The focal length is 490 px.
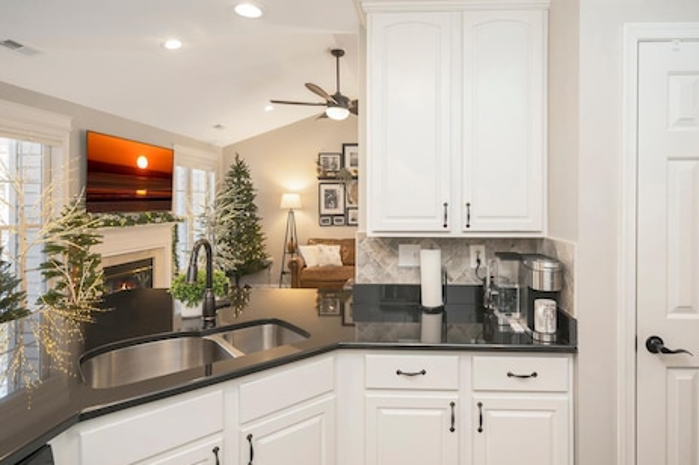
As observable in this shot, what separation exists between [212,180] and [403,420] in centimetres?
725

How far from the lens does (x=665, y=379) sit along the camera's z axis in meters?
1.74

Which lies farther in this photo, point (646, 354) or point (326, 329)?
point (326, 329)

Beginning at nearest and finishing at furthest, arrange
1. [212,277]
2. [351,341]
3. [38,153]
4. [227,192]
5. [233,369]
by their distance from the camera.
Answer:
[233,369], [351,341], [212,277], [38,153], [227,192]

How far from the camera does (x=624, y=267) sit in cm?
176

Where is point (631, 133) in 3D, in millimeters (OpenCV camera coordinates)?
(1065, -373, 1765)

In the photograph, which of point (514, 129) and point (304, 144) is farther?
point (304, 144)

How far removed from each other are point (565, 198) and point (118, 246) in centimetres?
515

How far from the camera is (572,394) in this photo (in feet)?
6.07

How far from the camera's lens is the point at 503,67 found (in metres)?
2.26

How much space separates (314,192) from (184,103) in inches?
127

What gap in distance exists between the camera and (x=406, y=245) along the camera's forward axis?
270 centimetres

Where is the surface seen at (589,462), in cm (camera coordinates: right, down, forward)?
(93, 89, 179)

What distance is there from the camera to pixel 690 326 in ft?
5.66

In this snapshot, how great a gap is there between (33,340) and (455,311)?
5.98 feet

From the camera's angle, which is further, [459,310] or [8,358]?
[459,310]

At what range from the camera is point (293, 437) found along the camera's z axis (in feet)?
5.96

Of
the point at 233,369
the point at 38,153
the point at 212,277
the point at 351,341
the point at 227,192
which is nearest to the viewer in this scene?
the point at 233,369

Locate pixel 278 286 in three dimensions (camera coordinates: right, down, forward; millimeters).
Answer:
(-1226, 958, 8833)

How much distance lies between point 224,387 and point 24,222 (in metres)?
3.12

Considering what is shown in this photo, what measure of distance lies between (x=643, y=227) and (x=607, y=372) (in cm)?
58

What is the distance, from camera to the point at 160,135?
6848mm

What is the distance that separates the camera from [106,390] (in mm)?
1461
